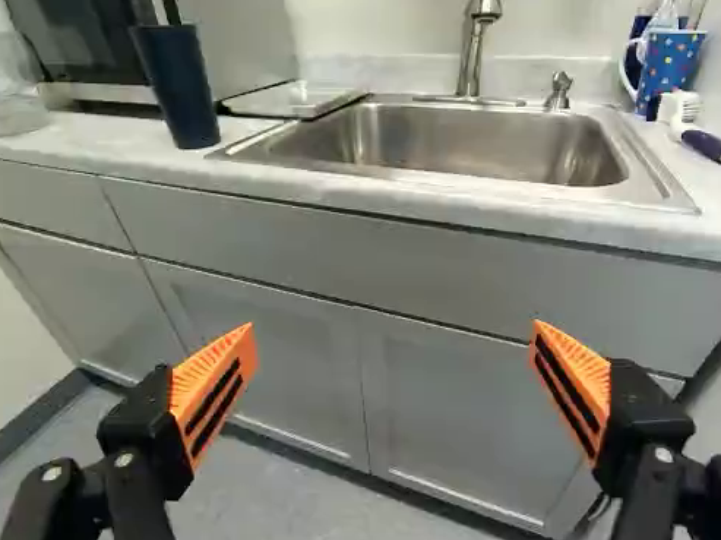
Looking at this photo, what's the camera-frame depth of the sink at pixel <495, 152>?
Estimated at 758 mm.

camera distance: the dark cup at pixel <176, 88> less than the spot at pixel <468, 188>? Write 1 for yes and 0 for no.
0

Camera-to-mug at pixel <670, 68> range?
That's 546 mm.

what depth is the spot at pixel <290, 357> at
715 mm, roughly.

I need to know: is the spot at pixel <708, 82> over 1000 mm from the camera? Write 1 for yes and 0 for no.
0

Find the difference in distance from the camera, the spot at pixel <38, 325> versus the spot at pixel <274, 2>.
by 343 mm

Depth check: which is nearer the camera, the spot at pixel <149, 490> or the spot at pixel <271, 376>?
Should be the spot at pixel <149, 490>.

